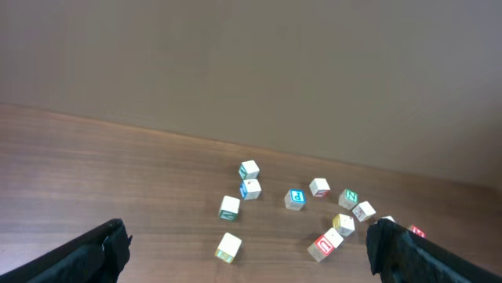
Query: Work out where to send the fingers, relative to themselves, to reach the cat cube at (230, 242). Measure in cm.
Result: 3.3 cm left, 25.4 cm down, 22.7 cm forward
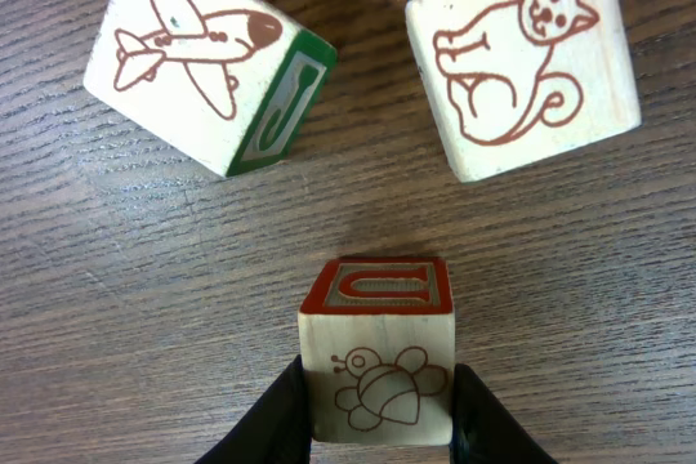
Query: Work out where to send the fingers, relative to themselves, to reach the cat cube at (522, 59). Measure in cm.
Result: 2.2 cm right, 6.8 cm up, 0.3 cm back
